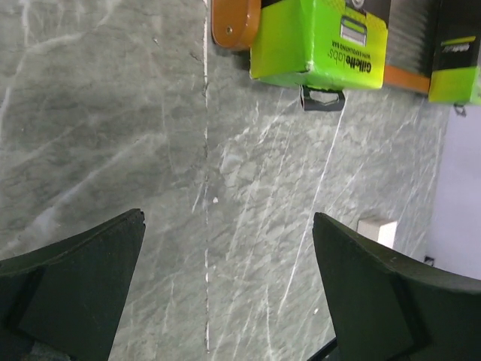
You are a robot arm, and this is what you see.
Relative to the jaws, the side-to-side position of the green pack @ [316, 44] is 5 cm to the right.
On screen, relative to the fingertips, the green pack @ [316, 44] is higher.
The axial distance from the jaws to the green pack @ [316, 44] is 9 cm.
